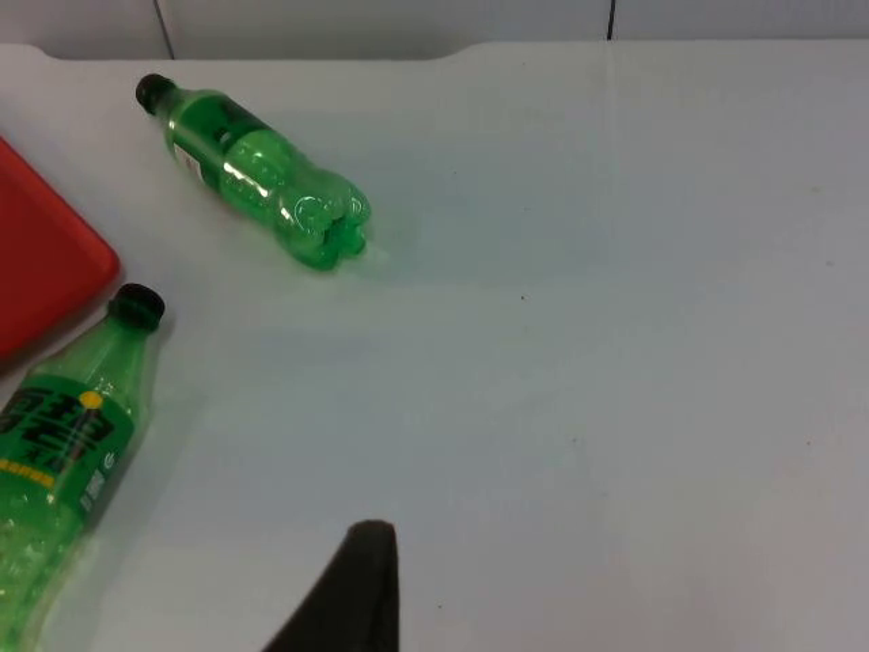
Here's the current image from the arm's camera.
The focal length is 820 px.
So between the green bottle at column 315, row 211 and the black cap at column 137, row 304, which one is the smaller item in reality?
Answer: The black cap
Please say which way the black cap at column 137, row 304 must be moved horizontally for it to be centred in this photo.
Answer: Right
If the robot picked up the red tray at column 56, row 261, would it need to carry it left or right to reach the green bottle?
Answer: Right
